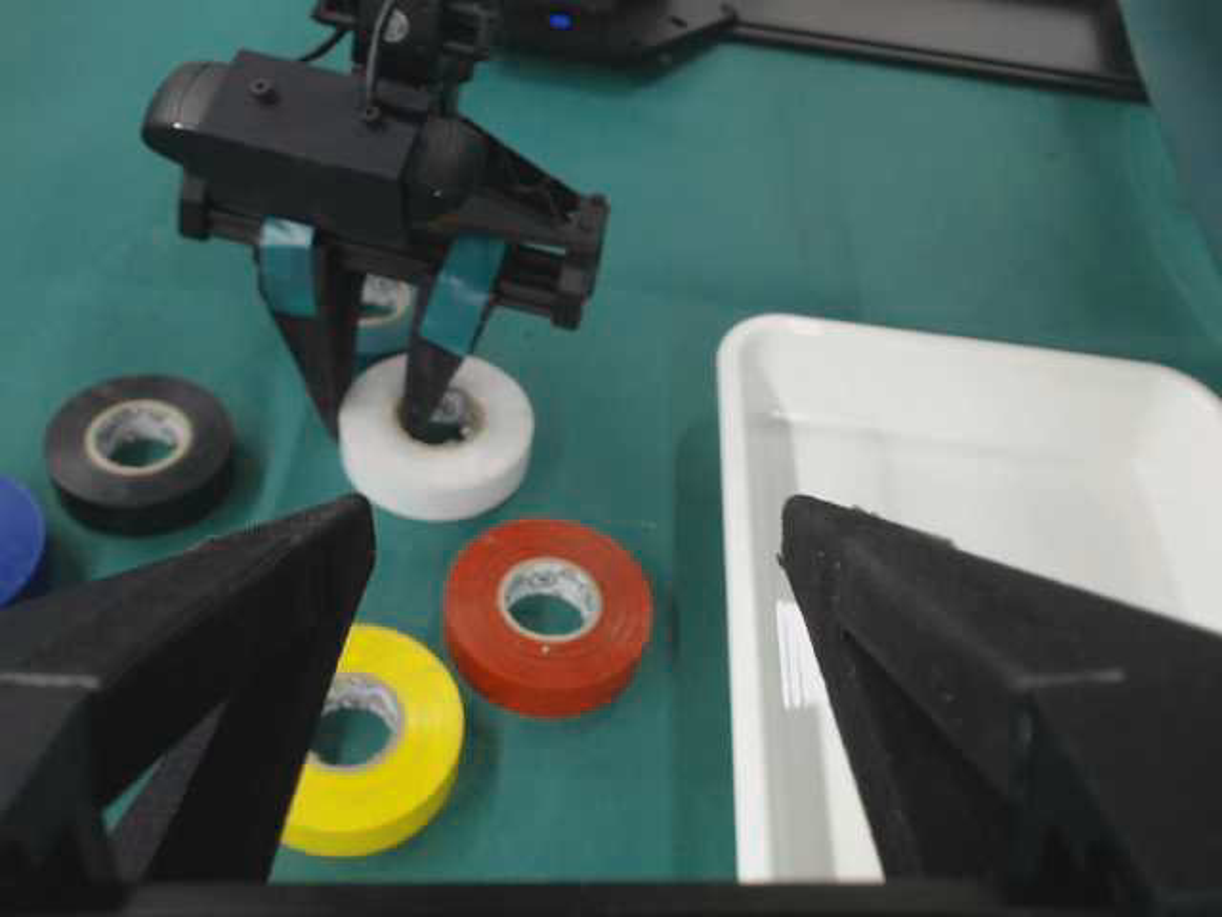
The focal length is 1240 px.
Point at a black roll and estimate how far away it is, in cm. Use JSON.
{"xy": [117, 495], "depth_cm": 43.0}
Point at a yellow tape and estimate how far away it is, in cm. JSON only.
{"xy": [358, 810], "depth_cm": 36.5}
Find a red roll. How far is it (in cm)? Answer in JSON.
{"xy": [531, 673], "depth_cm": 40.6}
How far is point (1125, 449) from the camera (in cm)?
53.2
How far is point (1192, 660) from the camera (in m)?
0.090
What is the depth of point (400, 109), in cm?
37.7
